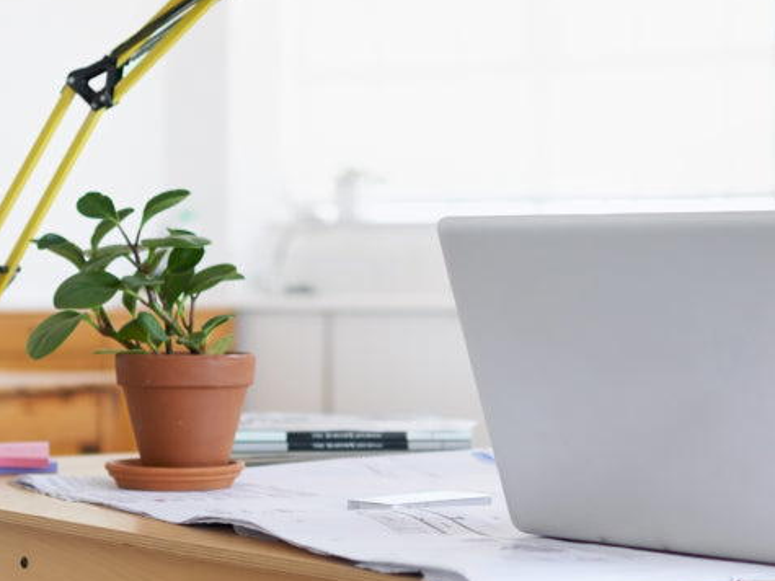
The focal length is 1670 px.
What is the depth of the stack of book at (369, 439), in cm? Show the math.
Endpoints: (234, 439), (474, 437)
Physical size: about 24.3 cm
Size in the image = sqrt((474 - 234)^2 + (439 - 437)^2) = 240 px
Distance from the camera = focal length * physical size / size in the image = 1670 * 24.3 / 240 = 169.1 cm
